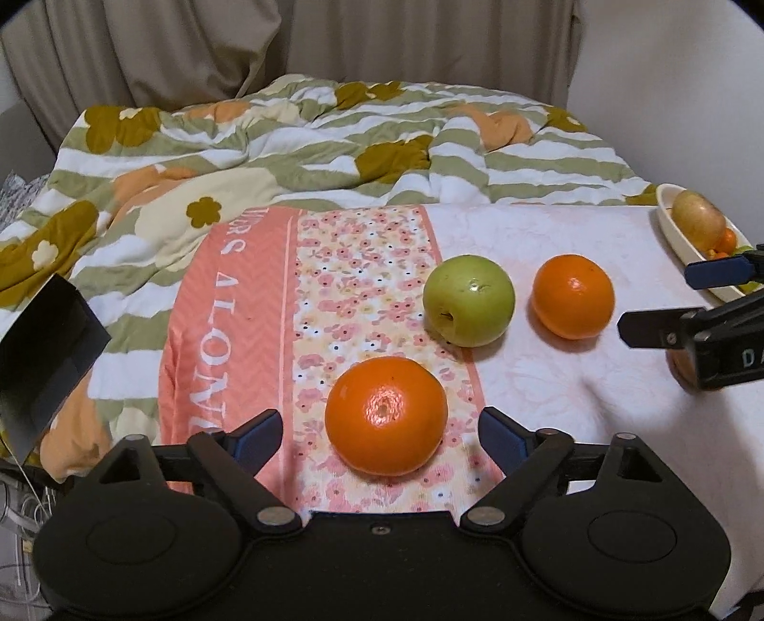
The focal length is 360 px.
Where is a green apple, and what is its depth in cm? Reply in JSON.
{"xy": [468, 300], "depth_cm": 18.5}
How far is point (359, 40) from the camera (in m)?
0.960
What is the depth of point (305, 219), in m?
0.282
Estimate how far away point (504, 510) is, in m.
0.063
